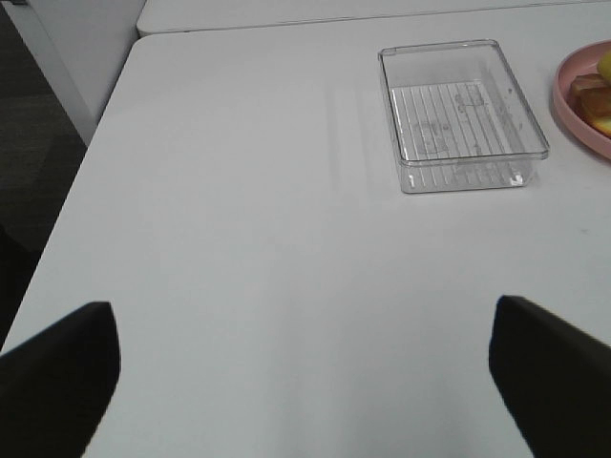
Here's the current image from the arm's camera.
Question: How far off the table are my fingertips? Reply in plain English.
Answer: The fingertips are 242 mm off the table.

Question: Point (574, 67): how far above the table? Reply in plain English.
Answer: Point (574, 67) is 17 mm above the table.

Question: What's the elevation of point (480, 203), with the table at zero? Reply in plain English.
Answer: Measured up from the table, point (480, 203) is at 0 mm.

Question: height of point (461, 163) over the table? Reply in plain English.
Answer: Point (461, 163) is 42 mm above the table.

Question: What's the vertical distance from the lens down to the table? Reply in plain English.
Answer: The camera is 355 mm above the table.

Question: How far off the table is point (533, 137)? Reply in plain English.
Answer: Point (533, 137) is 39 mm above the table.

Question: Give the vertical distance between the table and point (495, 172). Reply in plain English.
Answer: Measured up from the table, point (495, 172) is at 21 mm.

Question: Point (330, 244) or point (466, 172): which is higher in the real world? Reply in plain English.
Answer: The one that's higher is point (466, 172).

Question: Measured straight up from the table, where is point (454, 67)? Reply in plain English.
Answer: Point (454, 67) is 18 mm above the table.

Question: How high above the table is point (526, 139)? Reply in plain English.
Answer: Relative to the table, the height of point (526, 139) is 28 mm.

